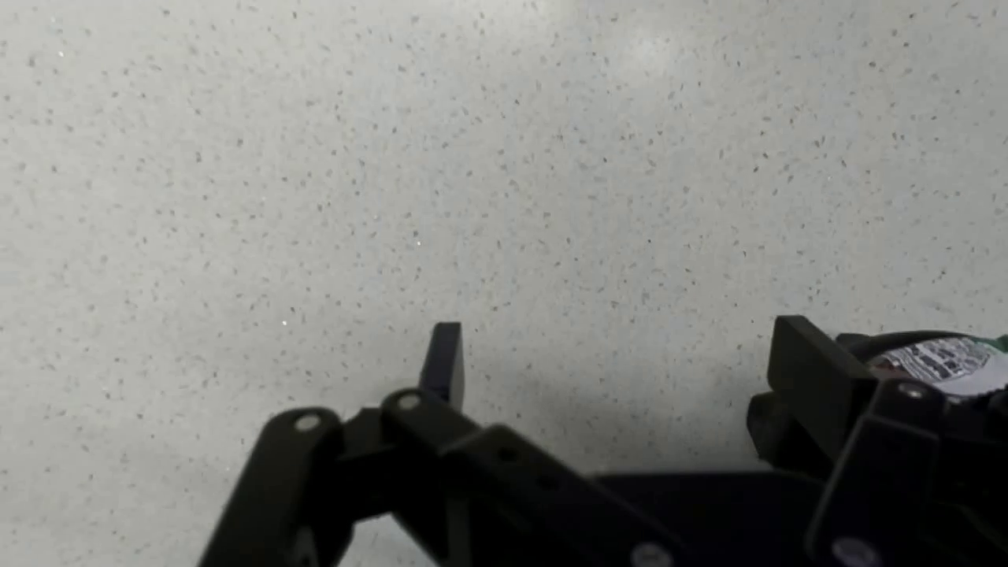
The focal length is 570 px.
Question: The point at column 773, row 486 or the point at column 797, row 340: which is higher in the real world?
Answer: The point at column 773, row 486.

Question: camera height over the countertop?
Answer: 10.6 in.

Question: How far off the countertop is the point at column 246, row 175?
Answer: 0.0 in.

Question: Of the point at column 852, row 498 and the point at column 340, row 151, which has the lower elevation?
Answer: The point at column 340, row 151.

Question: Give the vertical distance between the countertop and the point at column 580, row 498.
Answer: 7.7 in.

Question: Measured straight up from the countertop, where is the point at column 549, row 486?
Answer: 7.5 in.

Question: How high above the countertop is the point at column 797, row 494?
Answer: 7.4 in.

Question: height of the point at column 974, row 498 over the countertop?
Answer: 6.8 in.

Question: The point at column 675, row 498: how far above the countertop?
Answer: 7.4 in.

